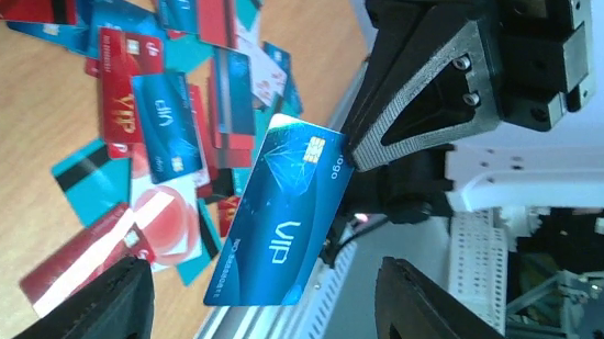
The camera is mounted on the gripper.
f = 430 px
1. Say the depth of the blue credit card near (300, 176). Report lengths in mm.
roughly 183 mm
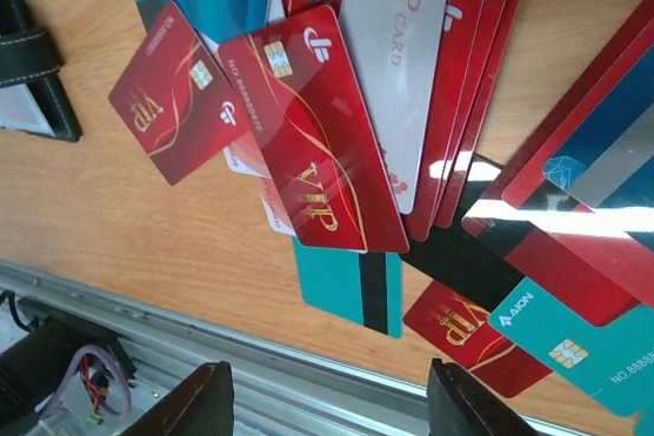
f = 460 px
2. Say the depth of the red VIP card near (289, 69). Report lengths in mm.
roughly 151 mm
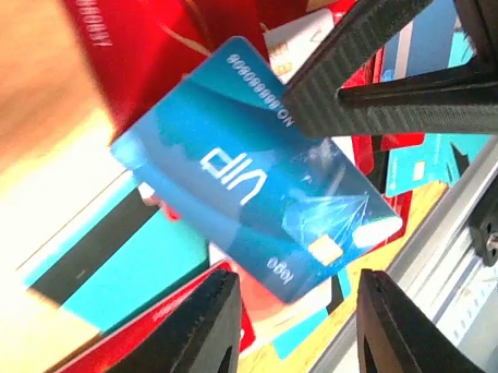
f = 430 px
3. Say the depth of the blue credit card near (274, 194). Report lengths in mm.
roughly 138 mm
